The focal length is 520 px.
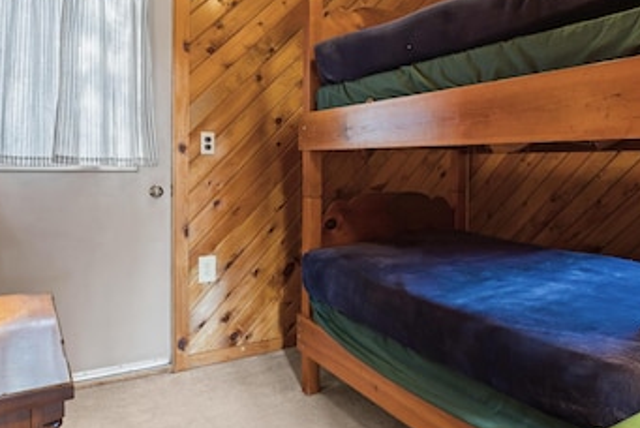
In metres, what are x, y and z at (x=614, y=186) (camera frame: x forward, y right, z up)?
(2.67, 1.58, 0.15)

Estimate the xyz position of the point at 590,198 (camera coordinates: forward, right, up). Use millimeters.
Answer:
(2797, 1511, 93)

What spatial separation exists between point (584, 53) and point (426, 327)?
87cm

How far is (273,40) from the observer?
2.87 metres

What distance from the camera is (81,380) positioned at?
8.54ft

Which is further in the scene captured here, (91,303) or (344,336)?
(91,303)

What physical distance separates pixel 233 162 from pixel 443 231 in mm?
1185

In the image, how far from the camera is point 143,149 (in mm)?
2594

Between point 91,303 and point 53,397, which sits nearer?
point 53,397

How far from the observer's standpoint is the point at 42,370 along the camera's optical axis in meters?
1.11

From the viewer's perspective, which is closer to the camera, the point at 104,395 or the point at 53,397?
the point at 53,397

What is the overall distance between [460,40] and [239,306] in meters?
1.93

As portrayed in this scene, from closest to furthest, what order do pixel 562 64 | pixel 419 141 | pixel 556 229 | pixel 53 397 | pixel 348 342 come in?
pixel 53 397 → pixel 562 64 → pixel 419 141 → pixel 348 342 → pixel 556 229

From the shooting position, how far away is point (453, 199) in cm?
349

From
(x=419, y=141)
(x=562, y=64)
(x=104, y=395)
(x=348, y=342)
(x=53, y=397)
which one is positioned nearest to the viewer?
(x=53, y=397)

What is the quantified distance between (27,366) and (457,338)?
1.00 m

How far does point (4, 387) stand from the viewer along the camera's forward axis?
1.02m

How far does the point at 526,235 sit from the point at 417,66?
185 cm

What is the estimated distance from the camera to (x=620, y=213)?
266 cm

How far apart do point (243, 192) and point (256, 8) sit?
1007 millimetres

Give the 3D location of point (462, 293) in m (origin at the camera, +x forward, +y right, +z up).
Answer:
(1.62, 0.45, -0.24)

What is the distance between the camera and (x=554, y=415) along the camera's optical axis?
3.90 ft

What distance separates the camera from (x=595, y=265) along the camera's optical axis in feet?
6.42
